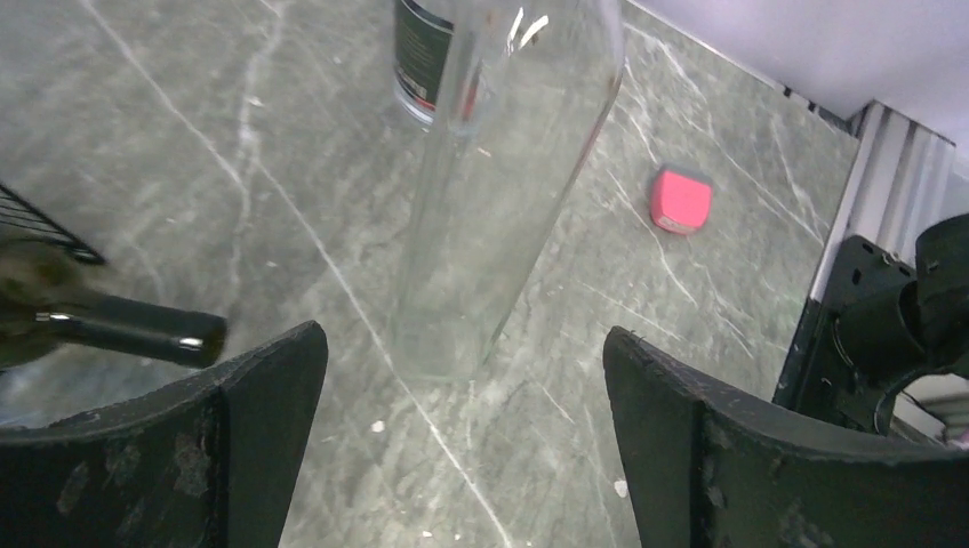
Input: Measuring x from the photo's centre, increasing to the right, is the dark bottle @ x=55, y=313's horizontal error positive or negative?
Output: Negative
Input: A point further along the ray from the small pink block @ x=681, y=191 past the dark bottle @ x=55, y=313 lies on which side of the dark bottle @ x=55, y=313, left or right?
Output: Left
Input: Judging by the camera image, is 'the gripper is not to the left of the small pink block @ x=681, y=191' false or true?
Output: False
